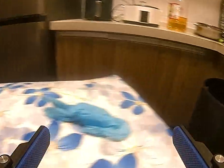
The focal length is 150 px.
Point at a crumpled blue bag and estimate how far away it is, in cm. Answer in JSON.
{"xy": [87, 118], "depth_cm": 24.2}
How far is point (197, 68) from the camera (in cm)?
77.3
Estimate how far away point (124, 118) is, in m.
0.309
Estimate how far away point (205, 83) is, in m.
0.314
